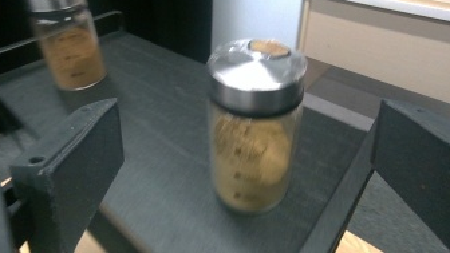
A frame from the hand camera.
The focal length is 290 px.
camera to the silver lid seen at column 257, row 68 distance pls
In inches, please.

Looks like 6.3 inches.

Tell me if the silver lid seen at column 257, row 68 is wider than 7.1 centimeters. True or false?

False.

